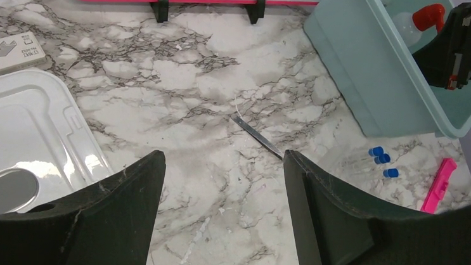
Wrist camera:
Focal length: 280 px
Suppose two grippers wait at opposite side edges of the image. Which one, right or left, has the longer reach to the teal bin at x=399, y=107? left
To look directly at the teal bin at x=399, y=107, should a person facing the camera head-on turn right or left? left
